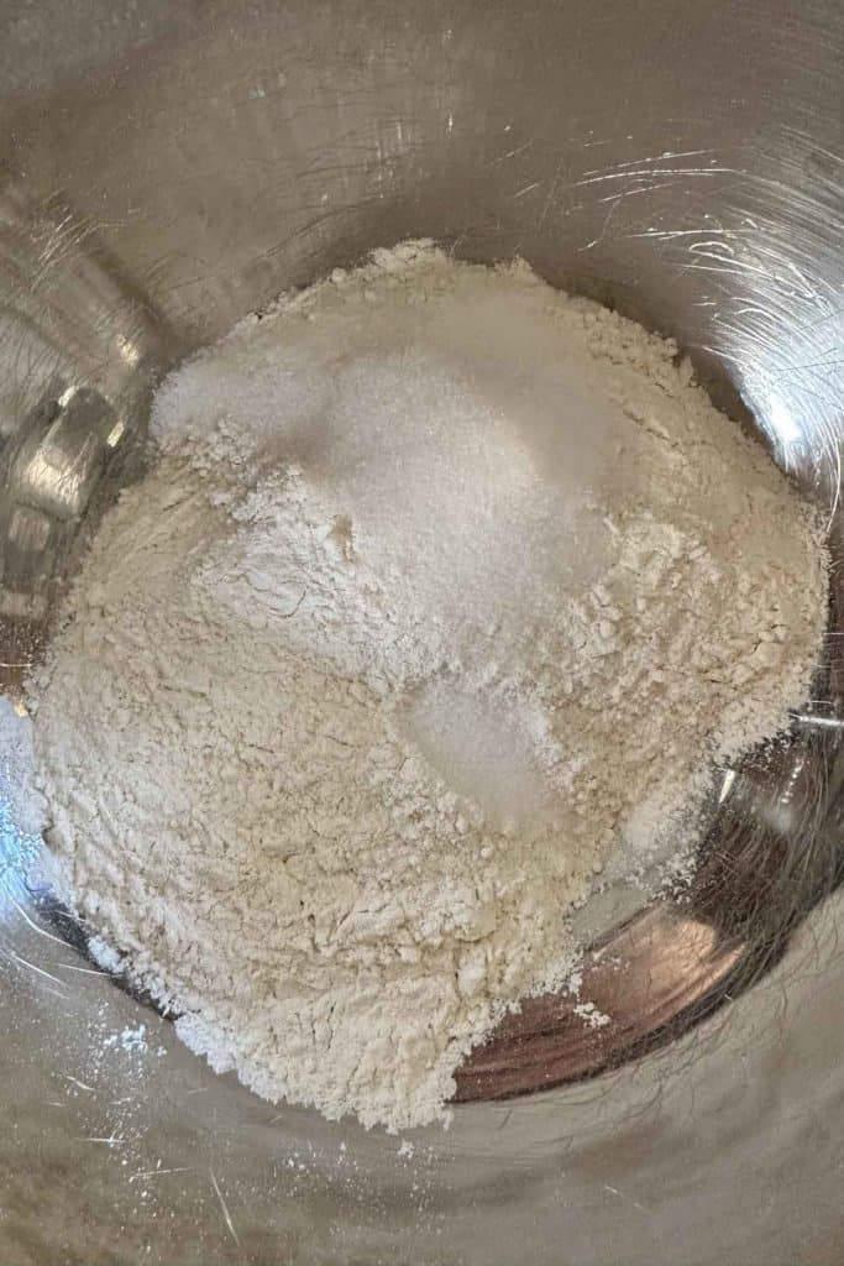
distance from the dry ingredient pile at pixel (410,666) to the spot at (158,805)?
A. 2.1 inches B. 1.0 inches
A
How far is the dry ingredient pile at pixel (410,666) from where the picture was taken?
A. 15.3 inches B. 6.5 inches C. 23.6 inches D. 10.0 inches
D
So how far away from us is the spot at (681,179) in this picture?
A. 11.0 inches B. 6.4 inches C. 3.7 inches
A
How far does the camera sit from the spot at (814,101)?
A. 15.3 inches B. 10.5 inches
B
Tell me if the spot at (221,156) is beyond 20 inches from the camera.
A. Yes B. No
B
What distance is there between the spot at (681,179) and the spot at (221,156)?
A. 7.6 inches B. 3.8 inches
B
